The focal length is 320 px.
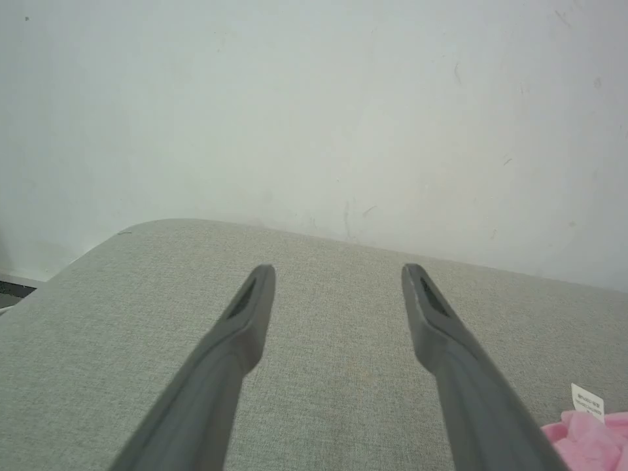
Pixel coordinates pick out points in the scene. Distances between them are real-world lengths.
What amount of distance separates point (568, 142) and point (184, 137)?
1.991 ft

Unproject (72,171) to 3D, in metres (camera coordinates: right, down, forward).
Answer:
(-0.432, -0.115, 0.616)

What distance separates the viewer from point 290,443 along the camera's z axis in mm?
196

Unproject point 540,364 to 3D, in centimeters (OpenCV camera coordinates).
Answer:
(19.1, 11.0, 25.4)

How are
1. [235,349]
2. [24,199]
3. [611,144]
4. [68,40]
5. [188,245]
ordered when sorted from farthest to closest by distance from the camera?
[24,199], [68,40], [611,144], [188,245], [235,349]

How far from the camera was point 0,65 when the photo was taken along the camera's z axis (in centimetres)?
53.3

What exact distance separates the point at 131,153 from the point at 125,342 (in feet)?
1.39

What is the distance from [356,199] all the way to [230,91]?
0.26m

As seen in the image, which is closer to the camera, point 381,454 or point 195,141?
point 381,454

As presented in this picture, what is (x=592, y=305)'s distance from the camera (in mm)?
354

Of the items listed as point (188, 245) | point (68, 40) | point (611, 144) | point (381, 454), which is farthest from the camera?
point (68, 40)

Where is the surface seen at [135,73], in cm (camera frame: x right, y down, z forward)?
(-27.1, -24.6, 50.9)

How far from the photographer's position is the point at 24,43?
1.675ft

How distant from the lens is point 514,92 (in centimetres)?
42.8

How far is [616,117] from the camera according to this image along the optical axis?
0.42 m

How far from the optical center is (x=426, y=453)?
0.19m

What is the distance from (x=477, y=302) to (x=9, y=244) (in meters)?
0.92

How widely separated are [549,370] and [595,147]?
1.292 feet

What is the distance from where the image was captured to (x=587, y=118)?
0.43m

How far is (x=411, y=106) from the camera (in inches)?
18.25

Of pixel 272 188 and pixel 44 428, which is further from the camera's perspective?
pixel 272 188

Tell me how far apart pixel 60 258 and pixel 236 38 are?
603mm
